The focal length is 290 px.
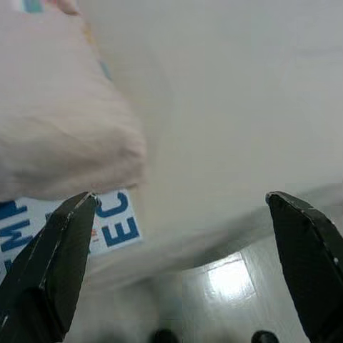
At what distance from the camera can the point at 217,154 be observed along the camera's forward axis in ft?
1.352

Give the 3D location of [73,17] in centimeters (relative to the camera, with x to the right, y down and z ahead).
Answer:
(-12.4, -19.5, 36.3)

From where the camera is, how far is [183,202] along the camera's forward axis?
389mm

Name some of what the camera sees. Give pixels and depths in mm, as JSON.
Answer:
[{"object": "book", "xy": [15, 230], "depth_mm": 364}]

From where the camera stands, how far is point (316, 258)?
80mm

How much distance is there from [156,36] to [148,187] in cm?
26.0

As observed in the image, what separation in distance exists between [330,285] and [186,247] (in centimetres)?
33.2

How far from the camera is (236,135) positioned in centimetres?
42.5

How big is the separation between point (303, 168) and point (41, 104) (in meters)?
0.350

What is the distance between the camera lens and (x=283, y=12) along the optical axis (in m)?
0.530

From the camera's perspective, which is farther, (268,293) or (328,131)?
(268,293)

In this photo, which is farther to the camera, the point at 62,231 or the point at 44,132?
the point at 44,132

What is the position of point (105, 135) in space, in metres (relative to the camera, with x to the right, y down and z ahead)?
(-0.071, -0.038, 0.309)

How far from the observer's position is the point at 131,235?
37.2 centimetres

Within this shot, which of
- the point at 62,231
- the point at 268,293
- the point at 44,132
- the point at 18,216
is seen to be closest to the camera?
the point at 62,231

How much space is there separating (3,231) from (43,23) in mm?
262

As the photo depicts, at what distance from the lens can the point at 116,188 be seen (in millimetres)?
364

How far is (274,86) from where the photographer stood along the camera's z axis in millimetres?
463
